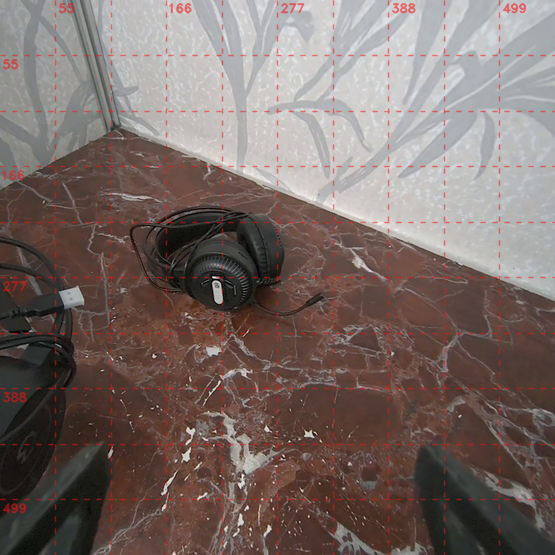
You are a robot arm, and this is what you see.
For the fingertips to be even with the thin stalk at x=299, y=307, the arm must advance 35.3 centimetres.
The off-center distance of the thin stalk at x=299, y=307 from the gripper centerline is 6.9 centimetres to the right.
